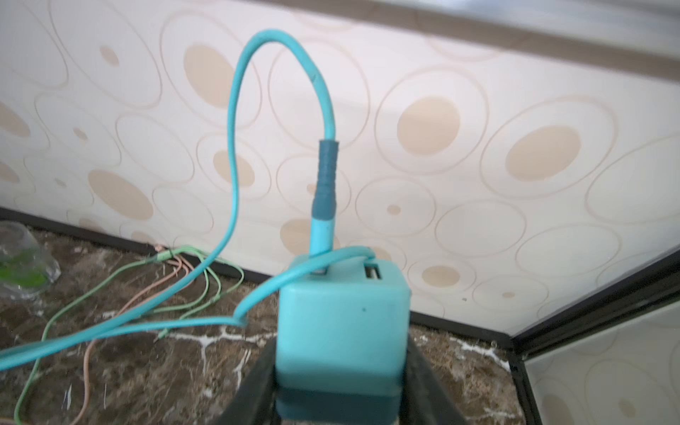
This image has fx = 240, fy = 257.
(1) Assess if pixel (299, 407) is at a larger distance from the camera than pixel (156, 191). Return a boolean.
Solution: false
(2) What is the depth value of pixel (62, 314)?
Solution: 14.5 inches
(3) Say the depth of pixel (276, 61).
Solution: 8.8 inches
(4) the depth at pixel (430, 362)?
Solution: 15.5 inches
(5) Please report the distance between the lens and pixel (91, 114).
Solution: 12.1 inches
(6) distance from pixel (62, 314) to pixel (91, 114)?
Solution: 11.5 inches
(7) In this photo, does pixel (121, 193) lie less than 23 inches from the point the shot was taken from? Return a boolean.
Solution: true
